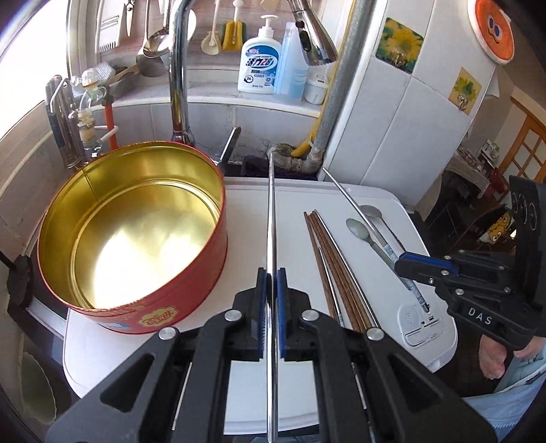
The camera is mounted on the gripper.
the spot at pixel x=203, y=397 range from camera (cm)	3.9
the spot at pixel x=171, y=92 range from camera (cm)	24.8
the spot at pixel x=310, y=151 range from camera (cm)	42.6
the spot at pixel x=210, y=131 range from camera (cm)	42.3
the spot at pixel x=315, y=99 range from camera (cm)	40.5
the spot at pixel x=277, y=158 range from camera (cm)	44.2
